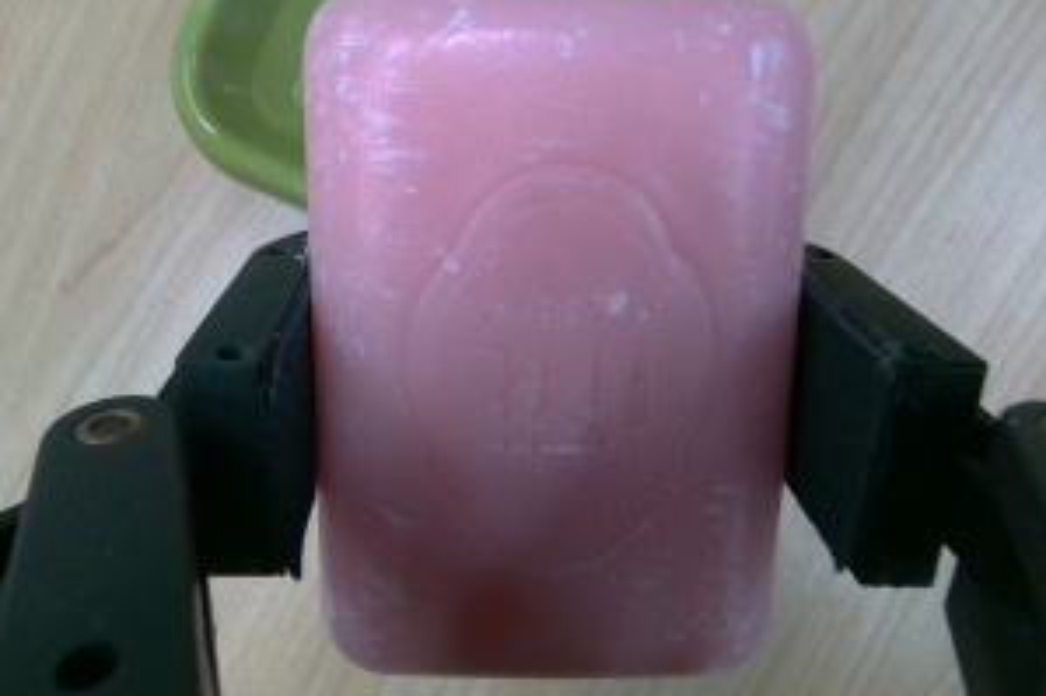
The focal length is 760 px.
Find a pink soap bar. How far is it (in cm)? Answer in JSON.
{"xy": [557, 131], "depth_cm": 7.0}
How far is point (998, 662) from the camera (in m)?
0.064
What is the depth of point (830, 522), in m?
0.075
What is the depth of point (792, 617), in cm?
18.5
